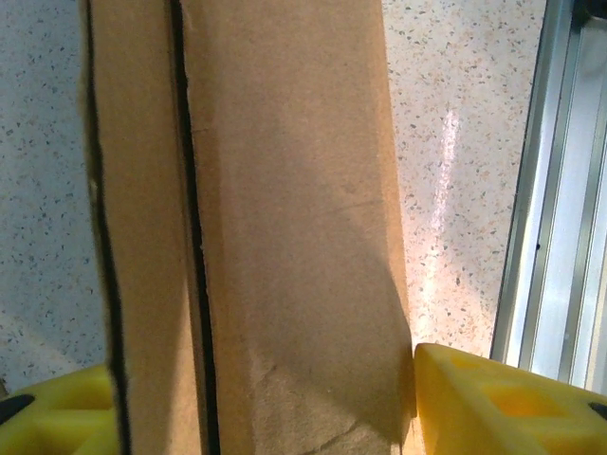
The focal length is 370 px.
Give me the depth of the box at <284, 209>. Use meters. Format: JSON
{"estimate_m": 0.075}

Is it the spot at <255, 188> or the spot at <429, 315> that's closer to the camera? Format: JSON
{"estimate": "spot at <255, 188>"}

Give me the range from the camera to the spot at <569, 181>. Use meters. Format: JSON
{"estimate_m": 0.254}

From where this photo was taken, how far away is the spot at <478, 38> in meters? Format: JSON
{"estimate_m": 0.254}

